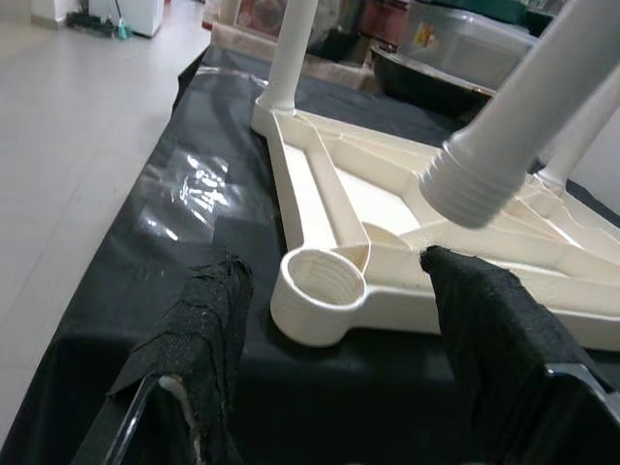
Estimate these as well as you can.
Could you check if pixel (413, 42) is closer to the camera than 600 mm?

no

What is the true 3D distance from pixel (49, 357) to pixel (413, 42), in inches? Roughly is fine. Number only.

45

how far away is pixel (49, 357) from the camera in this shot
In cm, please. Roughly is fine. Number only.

19

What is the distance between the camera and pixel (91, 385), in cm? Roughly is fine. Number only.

19

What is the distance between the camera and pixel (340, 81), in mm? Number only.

1275

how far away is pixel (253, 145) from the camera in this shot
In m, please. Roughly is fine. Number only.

0.46

